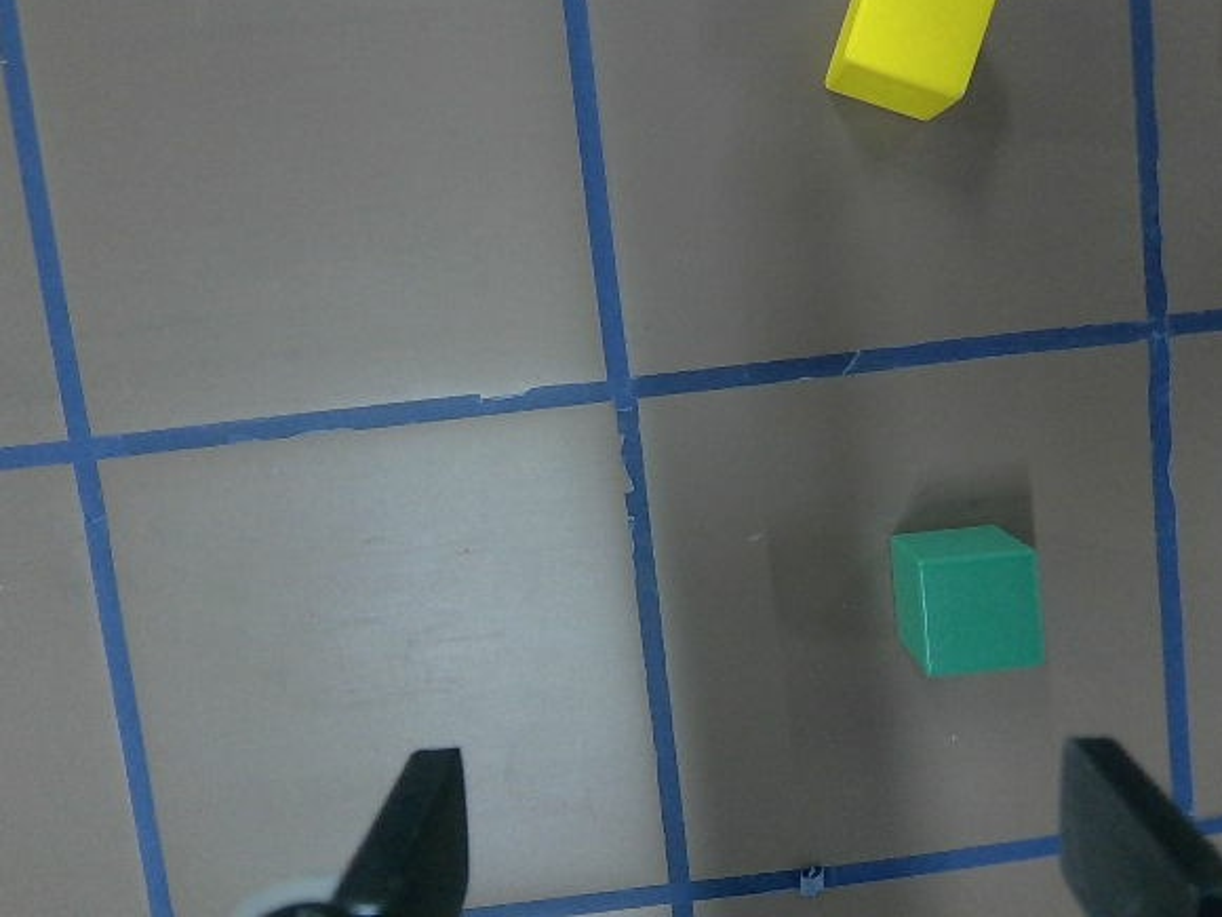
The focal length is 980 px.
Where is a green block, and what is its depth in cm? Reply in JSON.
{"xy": [966, 584], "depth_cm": 39.5}
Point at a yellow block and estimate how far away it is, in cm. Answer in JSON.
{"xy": [915, 26], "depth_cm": 37.4}
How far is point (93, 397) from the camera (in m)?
0.426
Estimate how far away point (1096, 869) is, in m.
0.133
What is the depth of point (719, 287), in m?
0.430
